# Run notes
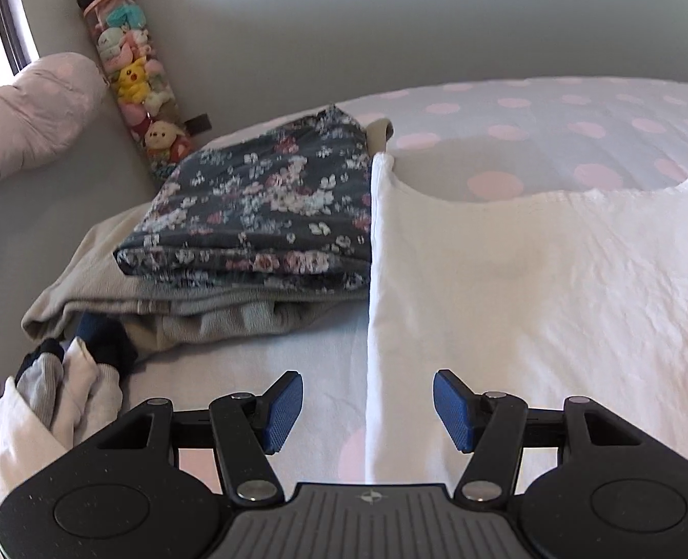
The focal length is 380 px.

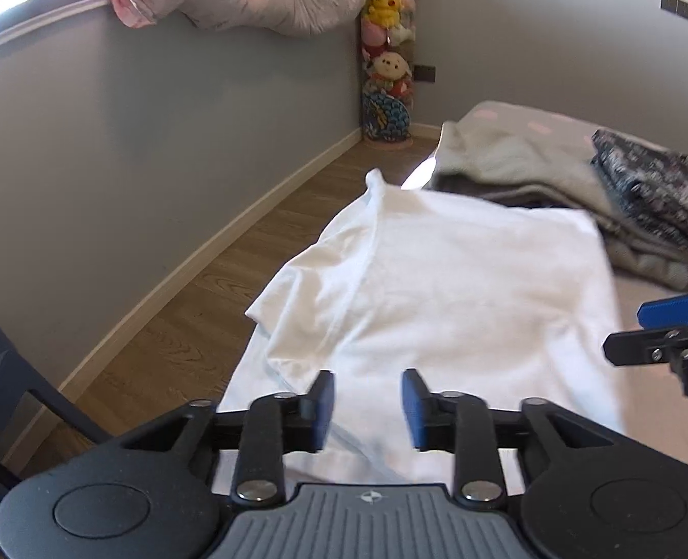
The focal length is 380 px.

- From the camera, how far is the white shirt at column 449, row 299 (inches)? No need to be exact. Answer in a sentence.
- It's about 10 in away.
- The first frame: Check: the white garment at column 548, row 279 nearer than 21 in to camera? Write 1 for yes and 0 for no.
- 1
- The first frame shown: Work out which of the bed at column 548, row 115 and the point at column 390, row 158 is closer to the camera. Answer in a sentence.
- I'd say the point at column 390, row 158.
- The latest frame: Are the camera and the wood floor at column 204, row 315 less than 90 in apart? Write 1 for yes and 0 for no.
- 1
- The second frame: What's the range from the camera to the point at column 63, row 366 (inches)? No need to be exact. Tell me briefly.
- About 32 in.
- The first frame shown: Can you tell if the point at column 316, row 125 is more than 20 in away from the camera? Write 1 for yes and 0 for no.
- 0
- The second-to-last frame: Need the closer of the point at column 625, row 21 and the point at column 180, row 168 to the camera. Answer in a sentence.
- The point at column 180, row 168 is nearer the lens.
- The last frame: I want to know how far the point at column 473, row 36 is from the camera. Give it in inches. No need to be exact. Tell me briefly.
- Around 56 in.
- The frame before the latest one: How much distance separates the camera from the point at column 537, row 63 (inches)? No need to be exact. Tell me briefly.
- 51 in or so.
